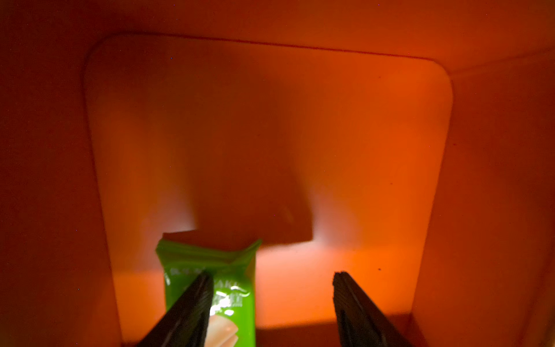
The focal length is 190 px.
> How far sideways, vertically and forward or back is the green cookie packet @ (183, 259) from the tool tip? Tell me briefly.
Move 45 millimeters to the left, 8 millimeters up and 5 millimeters forward.
